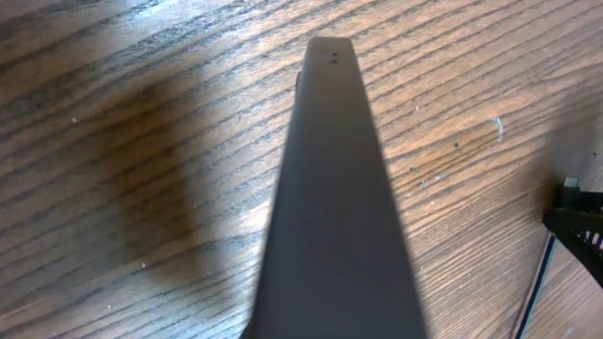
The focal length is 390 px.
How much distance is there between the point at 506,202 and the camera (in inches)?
9.51

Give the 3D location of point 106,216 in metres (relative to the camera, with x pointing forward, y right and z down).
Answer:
(0.134, -0.067, 0.016)

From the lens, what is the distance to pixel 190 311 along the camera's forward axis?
0.531 feet

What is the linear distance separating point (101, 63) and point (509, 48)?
0.188 m

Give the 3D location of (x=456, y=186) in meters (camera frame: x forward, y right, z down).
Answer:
(0.214, 0.085, 0.009)

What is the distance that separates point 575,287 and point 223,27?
360 millimetres

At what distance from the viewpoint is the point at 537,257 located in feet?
0.928

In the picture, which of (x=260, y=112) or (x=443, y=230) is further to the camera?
(x=443, y=230)

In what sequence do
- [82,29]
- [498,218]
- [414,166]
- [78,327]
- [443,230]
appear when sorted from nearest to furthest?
1. [82,29]
2. [78,327]
3. [414,166]
4. [443,230]
5. [498,218]

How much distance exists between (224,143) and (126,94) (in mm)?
37

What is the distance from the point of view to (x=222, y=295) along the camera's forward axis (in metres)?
0.166

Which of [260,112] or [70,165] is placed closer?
[70,165]

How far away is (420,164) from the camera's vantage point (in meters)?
0.196

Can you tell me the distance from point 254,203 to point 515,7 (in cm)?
16.0

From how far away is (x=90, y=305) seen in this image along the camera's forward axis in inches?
5.57

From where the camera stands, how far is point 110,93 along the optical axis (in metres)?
0.122

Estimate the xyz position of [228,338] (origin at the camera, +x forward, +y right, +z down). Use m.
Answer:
(0.176, -0.033, 0.075)

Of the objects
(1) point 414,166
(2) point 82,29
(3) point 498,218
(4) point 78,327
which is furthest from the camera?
(3) point 498,218

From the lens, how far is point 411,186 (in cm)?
19.8

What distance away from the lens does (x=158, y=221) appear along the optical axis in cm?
14.3

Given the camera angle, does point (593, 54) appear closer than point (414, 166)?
No

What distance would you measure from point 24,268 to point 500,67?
223mm

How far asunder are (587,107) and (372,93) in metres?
0.175
